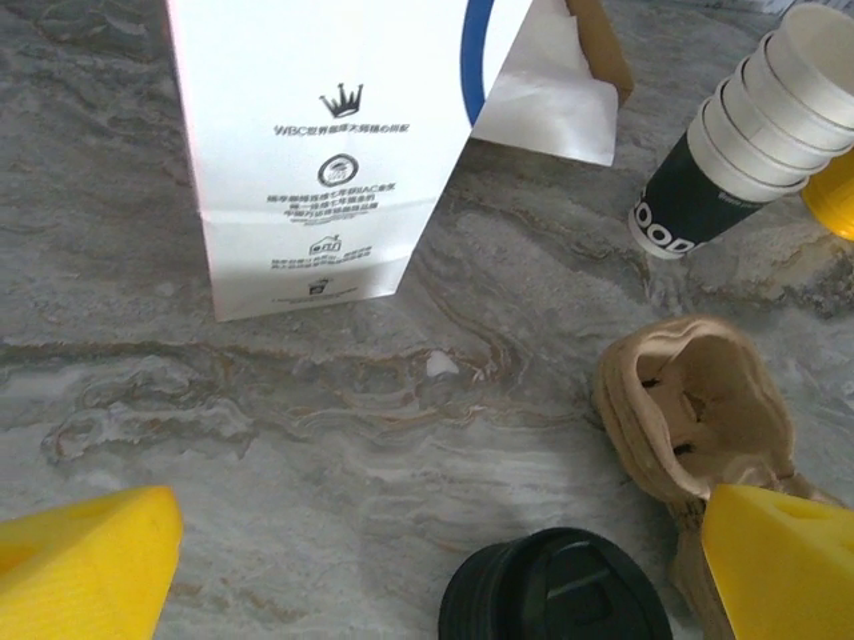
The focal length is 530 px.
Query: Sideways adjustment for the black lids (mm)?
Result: right 51
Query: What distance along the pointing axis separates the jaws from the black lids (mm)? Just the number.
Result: 87
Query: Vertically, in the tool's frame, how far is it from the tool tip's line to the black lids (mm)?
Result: down 135
